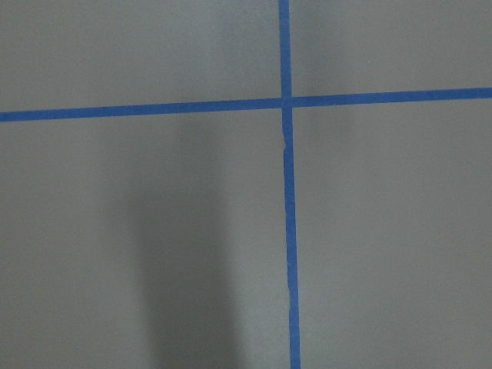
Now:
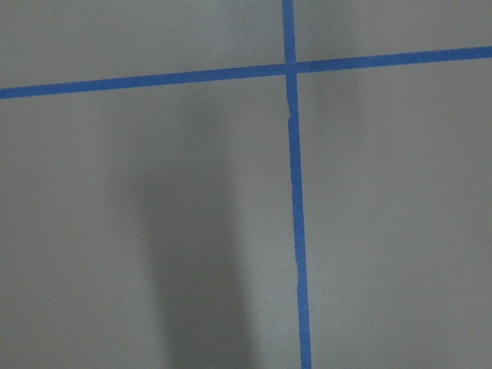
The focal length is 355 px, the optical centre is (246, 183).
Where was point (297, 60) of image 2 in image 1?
[293, 95]
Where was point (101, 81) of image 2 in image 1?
[103, 108]
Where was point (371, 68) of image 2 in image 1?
[362, 104]
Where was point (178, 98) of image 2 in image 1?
[178, 126]
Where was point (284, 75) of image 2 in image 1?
[280, 109]
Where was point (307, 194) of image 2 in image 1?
[300, 222]
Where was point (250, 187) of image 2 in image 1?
[245, 214]
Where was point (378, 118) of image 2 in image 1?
[368, 151]
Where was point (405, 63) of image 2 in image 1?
[394, 101]
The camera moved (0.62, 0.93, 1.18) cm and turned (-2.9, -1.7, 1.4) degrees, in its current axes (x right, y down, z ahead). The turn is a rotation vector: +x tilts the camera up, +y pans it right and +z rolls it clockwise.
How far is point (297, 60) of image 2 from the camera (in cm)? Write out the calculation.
Same point in image 1: (293, 95)
Lens distortion: small
Corrected for the turn = (293, 95) rotated by (2.9, 1.7, -1.4) degrees = (302, 74)
Shift in y = 74 - 60 = 14 px
Pixels from centre = 74 - 183 = -109 px
Depth = (focal length * move down - pixels from centre * move ahead) / shift = (355 * 0.93 - (-109) * 1.18) / 14 = (330.15 - (-128.62)) / 14 = 458.77 / 14 = 32.8 cm
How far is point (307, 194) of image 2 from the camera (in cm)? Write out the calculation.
Same point in image 1: (300, 222)
Lens distortion: small
Corrected for the turn = (300, 222) rotated by (2.9, 1.7, -1.4) degrees = (311, 203)
Shift in y = 203 - 194 = 9 px, too small to triangulate
Estimated depth ~ 33.6 cm
